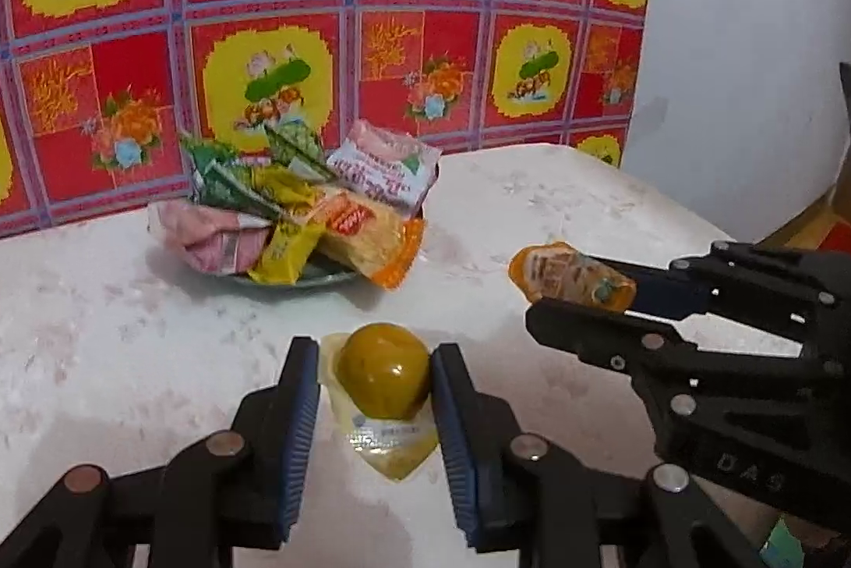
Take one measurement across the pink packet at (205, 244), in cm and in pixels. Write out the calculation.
True span ≈ 3.5 cm
Edges: (199, 270), (214, 208)
Apparent span = √((214 - 199)² + (270 - 208)²) = 64 px
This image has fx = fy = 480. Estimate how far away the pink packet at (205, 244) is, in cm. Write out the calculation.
Depth = focal length · true span / apparent span = 480 · 3.5 / 64 = 26.2 cm
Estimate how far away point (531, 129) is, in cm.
54.1
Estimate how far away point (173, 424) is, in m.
0.20
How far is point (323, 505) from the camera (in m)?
0.17
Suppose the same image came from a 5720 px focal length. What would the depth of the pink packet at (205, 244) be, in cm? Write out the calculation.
Depth = focal length · true span / apparent span = 5720 · 3.5 / 64 = 312.8 cm
